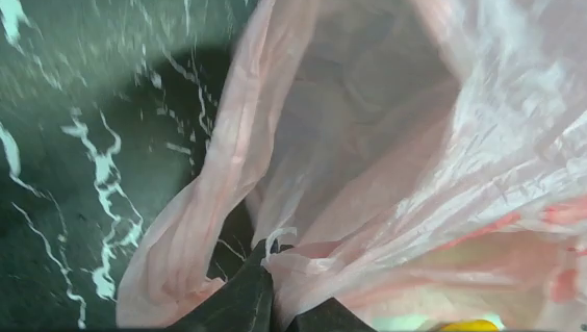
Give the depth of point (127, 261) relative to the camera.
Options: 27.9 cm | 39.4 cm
27.9 cm
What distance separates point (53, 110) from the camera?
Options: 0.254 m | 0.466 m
0.254 m
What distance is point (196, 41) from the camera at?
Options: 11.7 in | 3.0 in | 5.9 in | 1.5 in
11.7 in
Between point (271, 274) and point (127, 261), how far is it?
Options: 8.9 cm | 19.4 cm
19.4 cm
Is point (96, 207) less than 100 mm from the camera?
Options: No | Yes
No
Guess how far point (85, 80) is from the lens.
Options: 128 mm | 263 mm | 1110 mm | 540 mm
263 mm
